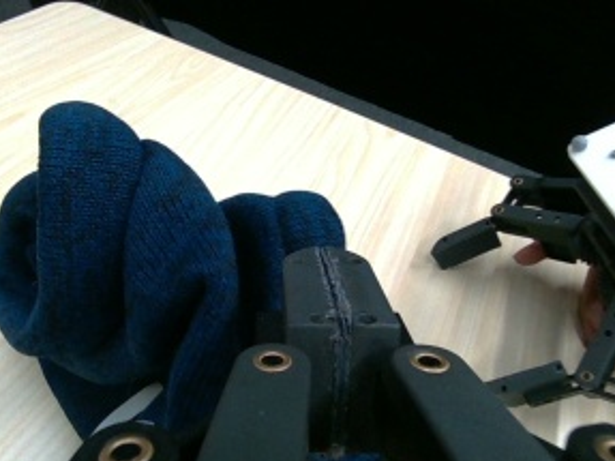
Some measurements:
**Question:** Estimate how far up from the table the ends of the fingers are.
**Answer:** I'd estimate 13.3 centimeters.

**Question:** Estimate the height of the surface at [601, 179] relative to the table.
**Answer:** Its height is 11.5 centimeters.

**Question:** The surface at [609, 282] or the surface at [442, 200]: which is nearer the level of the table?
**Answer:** The surface at [442, 200] is lower.

